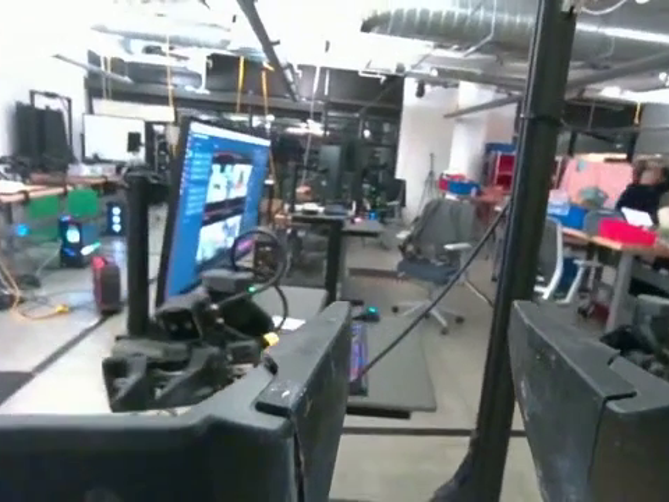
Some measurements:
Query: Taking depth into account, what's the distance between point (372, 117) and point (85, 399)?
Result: 3.90m or so.
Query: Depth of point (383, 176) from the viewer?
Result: 4.88m.
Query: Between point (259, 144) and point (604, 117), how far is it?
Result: About 4.84m apart.
